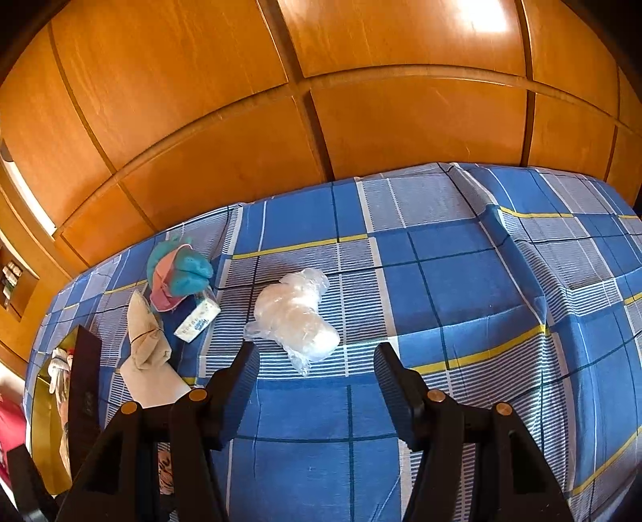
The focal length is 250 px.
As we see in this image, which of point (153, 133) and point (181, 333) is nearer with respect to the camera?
point (181, 333)

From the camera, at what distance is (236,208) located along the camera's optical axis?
1.161ft

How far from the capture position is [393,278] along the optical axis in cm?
22.2

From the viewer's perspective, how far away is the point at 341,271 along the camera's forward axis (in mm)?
241

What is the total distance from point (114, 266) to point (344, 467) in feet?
1.862

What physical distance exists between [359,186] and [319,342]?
224 mm

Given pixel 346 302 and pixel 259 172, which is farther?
pixel 259 172

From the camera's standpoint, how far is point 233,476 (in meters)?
0.139

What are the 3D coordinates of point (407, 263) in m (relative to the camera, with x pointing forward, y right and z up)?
(0.228, 0.089, 0.017)

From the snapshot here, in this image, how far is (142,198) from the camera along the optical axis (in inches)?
14.94

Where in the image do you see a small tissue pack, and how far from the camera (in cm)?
(198,319), 22.0 cm

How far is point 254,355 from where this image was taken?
0.341 feet

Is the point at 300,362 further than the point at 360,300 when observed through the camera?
No

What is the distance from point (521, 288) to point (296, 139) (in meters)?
0.341

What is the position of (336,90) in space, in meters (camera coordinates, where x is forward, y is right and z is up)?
(0.259, 0.029, 0.256)

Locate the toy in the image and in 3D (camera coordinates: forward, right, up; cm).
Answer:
(177, 274), at (19.6, -12.2, 0.5)

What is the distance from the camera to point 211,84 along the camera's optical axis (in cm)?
23.9

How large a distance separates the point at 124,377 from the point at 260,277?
19.4 cm

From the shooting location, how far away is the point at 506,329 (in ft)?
0.513
